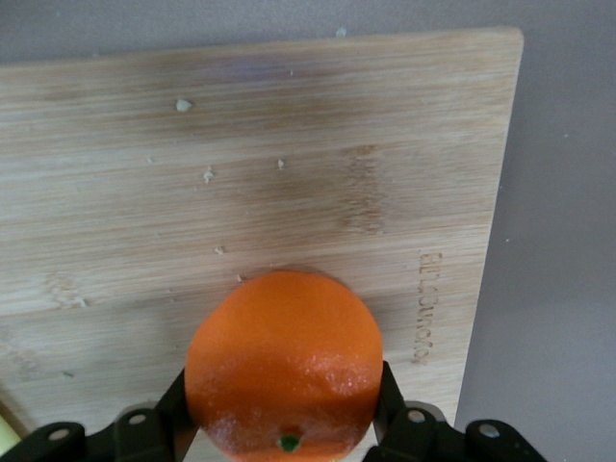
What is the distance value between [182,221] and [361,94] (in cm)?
7.9

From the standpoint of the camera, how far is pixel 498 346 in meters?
0.214

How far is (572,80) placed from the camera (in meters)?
0.145

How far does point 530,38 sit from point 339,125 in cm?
7.9

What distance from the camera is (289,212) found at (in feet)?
0.469

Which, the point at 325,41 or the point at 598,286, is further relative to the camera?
the point at 598,286

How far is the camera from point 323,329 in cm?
12.3

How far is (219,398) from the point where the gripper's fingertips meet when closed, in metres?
0.052

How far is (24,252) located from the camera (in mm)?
139

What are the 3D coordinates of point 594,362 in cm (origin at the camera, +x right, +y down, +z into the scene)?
(17.7, 7.9, 23.1)

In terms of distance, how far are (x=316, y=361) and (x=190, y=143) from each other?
0.083 m

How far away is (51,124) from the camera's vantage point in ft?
0.392

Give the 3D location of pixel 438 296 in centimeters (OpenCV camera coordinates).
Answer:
(5.9, 2.9, 17.2)

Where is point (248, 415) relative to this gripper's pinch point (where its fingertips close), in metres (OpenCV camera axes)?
(-0.009, -0.006, -0.049)

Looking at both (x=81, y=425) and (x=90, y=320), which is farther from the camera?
(x=90, y=320)

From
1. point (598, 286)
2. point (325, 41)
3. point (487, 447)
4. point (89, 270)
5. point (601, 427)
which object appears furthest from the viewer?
point (601, 427)

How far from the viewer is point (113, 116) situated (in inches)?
4.74

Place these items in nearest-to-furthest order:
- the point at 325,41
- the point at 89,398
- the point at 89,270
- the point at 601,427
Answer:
the point at 325,41, the point at 89,270, the point at 89,398, the point at 601,427

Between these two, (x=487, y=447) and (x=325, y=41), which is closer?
(x=487, y=447)

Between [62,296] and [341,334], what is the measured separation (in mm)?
114

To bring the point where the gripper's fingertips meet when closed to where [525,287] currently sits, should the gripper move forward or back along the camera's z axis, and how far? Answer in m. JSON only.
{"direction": "forward", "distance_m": 0.030}

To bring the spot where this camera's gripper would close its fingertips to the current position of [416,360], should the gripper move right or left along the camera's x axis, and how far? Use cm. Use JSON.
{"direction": "right", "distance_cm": 6.4}

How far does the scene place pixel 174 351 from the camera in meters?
0.171

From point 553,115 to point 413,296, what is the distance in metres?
0.095

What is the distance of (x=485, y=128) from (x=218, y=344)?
0.121m

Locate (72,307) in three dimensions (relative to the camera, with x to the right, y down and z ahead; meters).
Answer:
(-0.099, 0.030, 0.153)

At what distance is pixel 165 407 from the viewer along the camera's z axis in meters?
0.119
